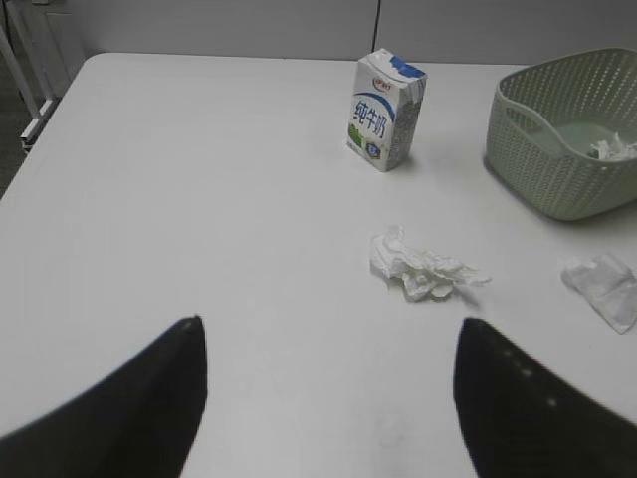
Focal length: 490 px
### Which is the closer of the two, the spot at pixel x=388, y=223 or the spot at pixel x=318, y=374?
the spot at pixel x=318, y=374

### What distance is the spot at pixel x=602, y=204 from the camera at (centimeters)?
45.0 cm

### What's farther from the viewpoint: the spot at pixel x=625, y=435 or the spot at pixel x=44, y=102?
the spot at pixel x=44, y=102

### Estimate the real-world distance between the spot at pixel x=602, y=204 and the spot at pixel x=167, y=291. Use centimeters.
39.1 cm

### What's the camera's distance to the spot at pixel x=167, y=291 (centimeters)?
39.7 cm

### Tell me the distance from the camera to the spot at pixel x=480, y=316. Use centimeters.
39.3 cm

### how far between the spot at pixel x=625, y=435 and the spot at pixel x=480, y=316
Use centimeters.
33.6 cm

